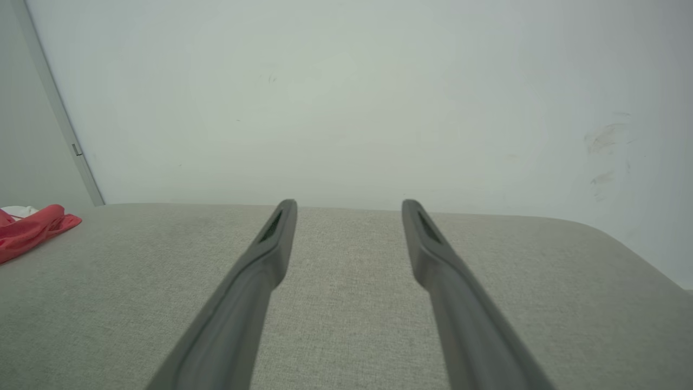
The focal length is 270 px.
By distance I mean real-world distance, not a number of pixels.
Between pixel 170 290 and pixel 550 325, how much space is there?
420 millimetres

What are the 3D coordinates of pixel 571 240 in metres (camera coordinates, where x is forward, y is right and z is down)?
(0.392, 0.347, 0.074)

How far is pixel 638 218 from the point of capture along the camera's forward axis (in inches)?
23.06

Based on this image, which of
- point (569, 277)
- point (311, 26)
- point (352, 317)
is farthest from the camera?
point (311, 26)

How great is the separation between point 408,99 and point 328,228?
0.344m

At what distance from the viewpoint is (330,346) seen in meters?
0.242

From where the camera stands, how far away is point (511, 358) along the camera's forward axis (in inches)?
2.08

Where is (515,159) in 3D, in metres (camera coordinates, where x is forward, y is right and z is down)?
(0.589, 0.386, -0.075)

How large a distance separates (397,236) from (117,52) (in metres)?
0.830

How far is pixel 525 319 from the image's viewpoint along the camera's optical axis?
0.263 metres

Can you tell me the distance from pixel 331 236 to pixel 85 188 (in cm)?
89.4

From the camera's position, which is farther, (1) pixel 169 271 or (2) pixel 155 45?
(2) pixel 155 45

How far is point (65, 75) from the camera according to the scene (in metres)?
0.702

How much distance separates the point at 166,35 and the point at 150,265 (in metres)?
0.568

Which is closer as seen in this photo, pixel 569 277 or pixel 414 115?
pixel 569 277

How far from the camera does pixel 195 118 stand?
685mm

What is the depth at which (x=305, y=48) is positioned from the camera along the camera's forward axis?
0.580 m

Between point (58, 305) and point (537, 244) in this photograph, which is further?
point (537, 244)

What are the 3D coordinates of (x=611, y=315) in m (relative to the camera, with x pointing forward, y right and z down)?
(0.262, 0.282, 0.130)

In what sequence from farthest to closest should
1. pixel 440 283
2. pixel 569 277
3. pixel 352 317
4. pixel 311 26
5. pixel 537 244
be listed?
pixel 311 26 → pixel 537 244 → pixel 569 277 → pixel 352 317 → pixel 440 283

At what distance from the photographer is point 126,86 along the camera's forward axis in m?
0.684

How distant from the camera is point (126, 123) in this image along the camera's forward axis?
72.6cm

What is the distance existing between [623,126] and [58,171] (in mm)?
1439
